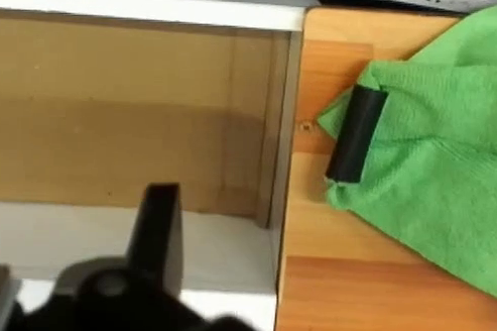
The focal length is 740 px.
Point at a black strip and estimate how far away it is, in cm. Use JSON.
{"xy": [368, 98], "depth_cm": 36.8}
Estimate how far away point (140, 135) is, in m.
0.496
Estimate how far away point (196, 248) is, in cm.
47.0
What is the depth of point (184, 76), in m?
0.482
